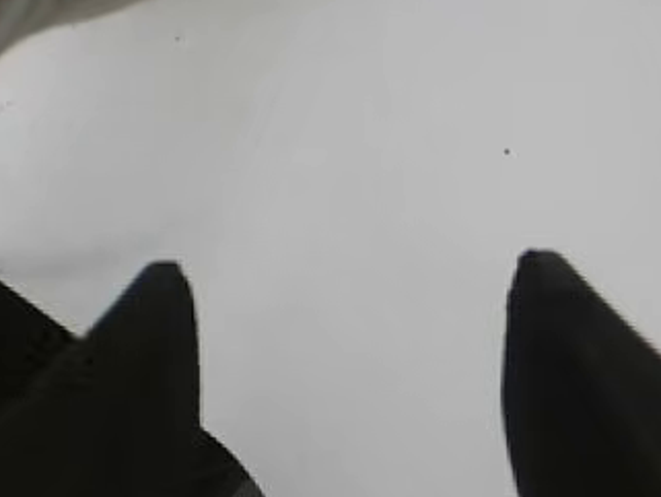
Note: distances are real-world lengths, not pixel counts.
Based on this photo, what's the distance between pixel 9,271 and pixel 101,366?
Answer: I get 27.7 cm.
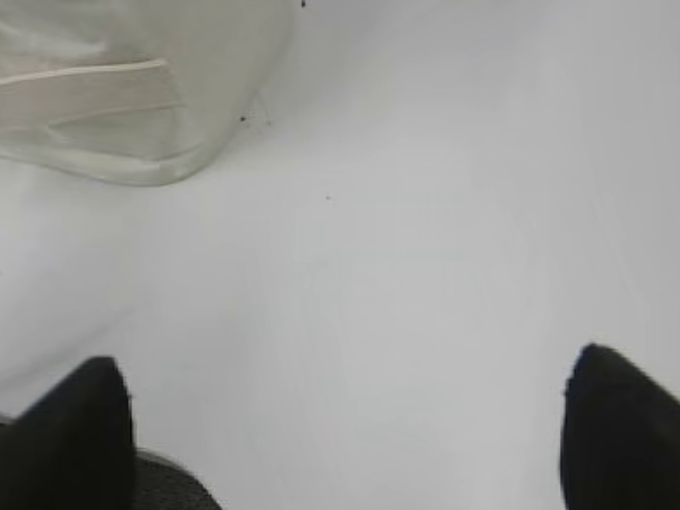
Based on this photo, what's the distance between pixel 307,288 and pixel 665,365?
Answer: I get 14.2 cm.
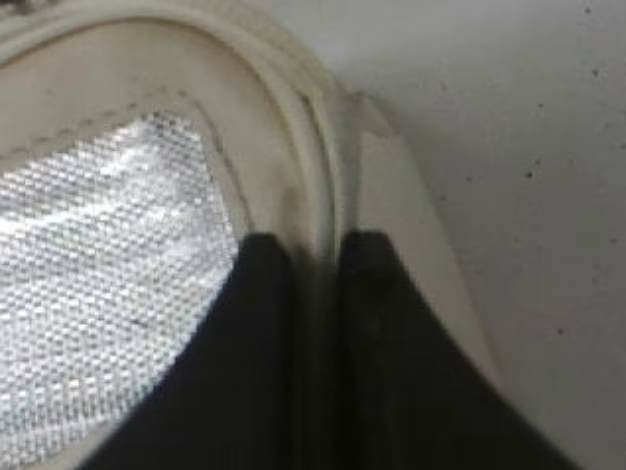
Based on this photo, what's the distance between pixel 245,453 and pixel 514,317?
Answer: I get 17.1 cm.
